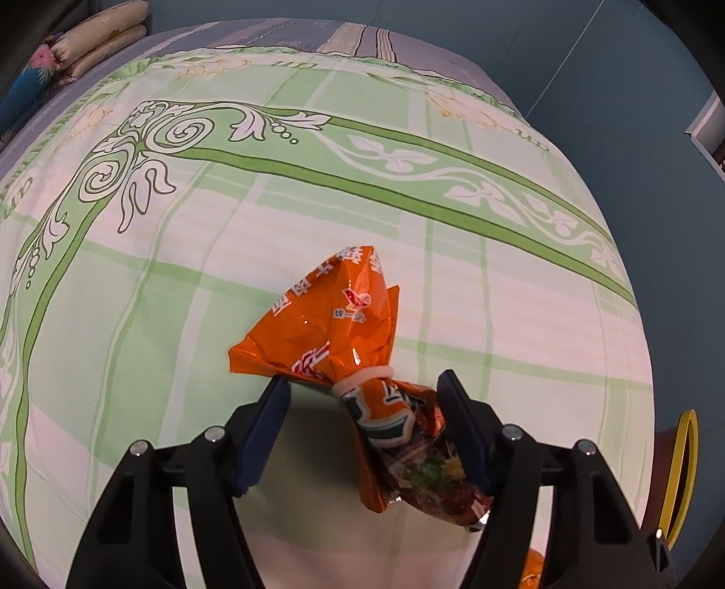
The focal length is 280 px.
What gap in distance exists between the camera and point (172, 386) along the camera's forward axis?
11.1 centimetres

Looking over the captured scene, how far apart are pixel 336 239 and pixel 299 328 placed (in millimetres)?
73

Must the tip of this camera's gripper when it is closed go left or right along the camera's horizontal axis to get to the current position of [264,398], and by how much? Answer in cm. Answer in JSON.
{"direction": "left", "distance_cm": 3.4}

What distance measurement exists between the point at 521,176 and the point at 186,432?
1.131 ft

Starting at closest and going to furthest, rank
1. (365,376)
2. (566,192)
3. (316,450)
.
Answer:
(365,376) < (316,450) < (566,192)

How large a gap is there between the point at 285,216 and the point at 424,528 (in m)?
0.196

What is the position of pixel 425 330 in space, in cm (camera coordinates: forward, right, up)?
(15.3, 3.6, -1.3)

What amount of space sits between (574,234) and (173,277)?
0.337 m

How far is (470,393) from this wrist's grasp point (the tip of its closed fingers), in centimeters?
6.5

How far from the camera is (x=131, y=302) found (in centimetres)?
11.9

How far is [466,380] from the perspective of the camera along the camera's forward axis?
14.7cm

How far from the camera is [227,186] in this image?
16.2cm

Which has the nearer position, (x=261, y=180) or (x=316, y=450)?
(x=316, y=450)

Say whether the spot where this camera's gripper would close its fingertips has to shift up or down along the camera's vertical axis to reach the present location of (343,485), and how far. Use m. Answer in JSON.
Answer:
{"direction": "down", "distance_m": 0.048}

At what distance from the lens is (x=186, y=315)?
0.409 feet

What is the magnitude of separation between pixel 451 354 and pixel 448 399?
0.056m

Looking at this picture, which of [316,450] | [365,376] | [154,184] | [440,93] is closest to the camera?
[365,376]

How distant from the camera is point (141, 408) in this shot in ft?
0.333

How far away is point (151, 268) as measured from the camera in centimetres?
12.9

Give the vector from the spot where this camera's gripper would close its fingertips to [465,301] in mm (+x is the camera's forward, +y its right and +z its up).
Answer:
(35, 65, 38)

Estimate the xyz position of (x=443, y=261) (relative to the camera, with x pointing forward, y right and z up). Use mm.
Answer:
(174, 54, 30)

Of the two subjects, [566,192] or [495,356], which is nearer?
[495,356]

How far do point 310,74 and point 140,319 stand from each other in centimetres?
32.9

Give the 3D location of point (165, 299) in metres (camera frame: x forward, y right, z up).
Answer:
(0.125, -0.107, 0.004)

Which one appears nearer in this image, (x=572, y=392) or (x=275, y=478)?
(x=275, y=478)

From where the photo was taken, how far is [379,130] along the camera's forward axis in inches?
8.56

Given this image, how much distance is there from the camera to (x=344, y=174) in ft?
0.616
